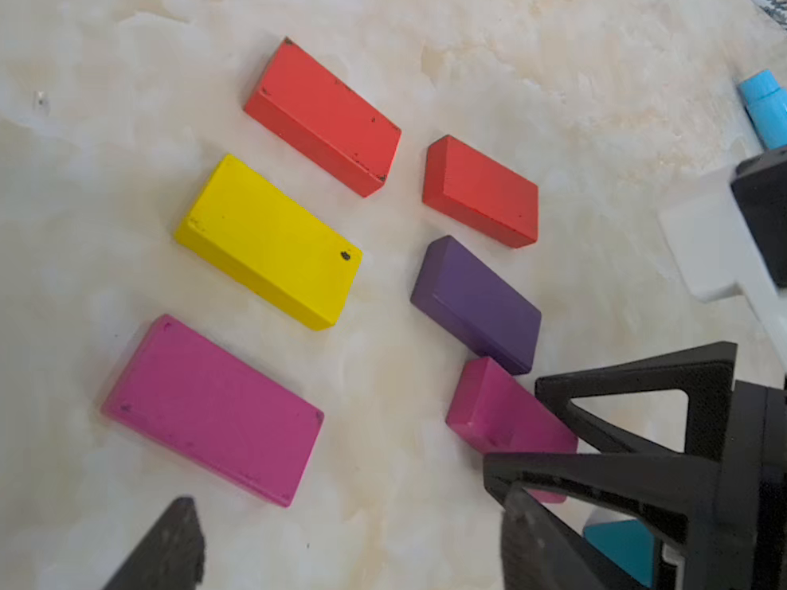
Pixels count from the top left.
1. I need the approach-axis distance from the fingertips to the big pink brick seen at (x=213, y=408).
About 0.054 meters along the axis.
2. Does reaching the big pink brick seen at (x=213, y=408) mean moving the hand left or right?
The answer is left.
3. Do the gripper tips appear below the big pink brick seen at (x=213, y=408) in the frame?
Yes.
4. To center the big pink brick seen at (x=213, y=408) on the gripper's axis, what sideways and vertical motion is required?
It's 0.041 meters left and 0.026 meters down in the gripper's frame.
